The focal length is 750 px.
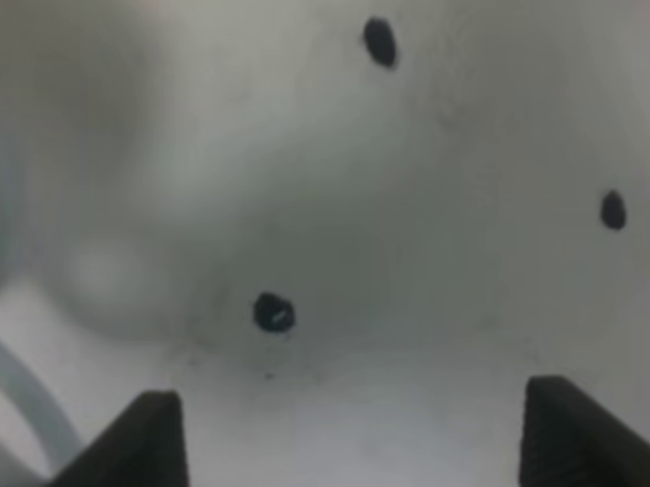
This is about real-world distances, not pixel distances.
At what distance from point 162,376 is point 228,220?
39 millimetres

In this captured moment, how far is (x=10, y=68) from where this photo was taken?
0.16 m

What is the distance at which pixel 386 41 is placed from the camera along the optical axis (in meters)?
0.18

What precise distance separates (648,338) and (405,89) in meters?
0.09

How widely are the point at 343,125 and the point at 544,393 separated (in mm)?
90

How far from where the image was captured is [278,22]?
0.579 feet

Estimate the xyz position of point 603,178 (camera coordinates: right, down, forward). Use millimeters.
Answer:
(73, -17, 198)

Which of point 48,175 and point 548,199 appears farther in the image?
point 548,199

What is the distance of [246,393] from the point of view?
0.576ft

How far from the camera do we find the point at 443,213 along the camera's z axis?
0.19 metres

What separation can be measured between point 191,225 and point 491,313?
0.08 metres

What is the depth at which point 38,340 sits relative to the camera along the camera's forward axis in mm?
164

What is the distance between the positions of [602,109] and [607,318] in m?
0.06

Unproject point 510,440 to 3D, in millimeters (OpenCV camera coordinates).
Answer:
(47, 50, 193)

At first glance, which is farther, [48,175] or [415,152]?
[415,152]

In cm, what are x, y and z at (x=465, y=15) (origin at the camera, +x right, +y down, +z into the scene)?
(3.5, -5.7, 18.9)

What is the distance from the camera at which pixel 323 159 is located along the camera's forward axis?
0.588 feet

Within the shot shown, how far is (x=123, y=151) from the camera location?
0.551 feet

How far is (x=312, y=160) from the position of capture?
17.9 centimetres

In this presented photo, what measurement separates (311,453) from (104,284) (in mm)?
63

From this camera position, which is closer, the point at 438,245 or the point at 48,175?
the point at 48,175
